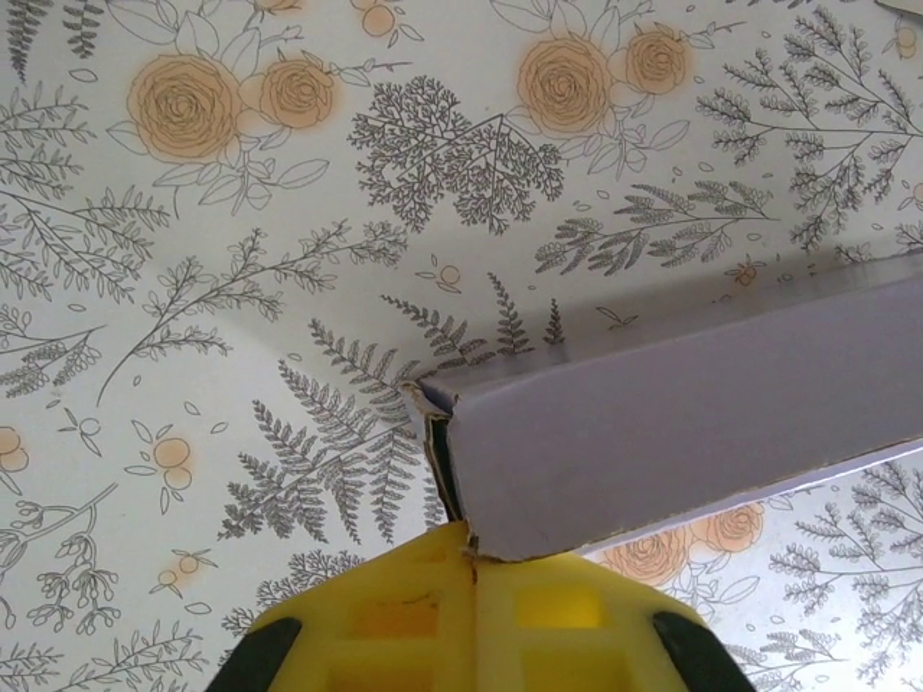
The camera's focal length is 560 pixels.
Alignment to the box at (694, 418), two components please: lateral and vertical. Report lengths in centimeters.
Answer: 3.5 centimeters to the right, 2.2 centimeters up
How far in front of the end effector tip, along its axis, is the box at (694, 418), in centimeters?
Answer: Approx. 0.8 centimeters
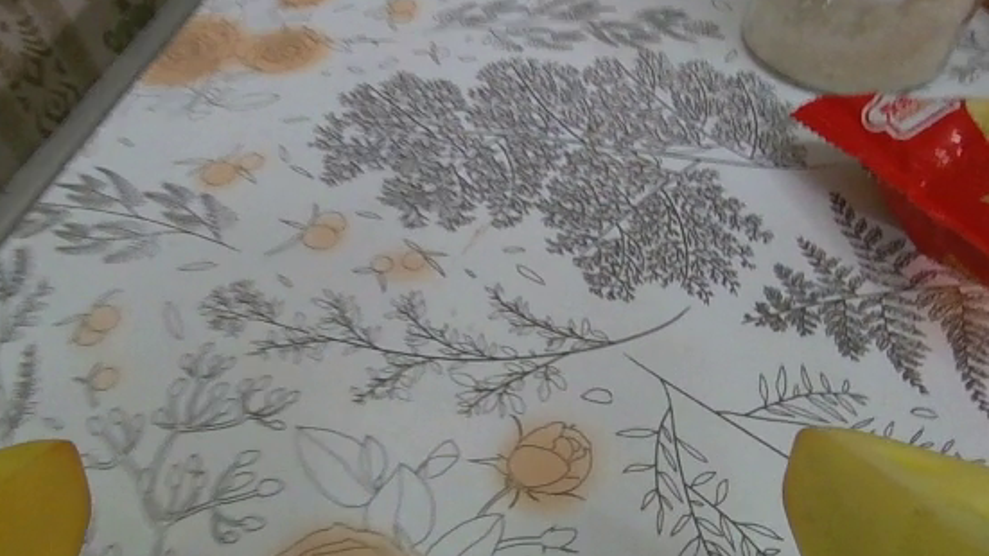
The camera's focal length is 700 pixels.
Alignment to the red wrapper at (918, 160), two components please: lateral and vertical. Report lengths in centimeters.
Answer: 12.2 centimeters to the right, 0.8 centimeters up
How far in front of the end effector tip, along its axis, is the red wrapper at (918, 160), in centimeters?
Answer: Approx. 9.3 centimeters
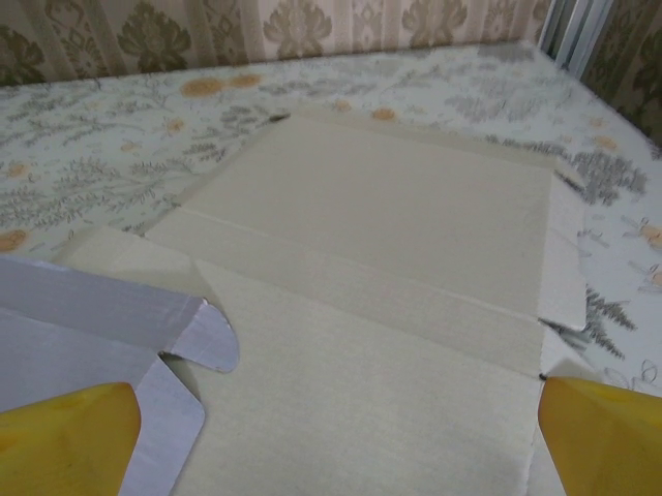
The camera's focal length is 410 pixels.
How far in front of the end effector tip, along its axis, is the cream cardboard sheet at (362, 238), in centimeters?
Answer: Approx. 12.4 centimeters
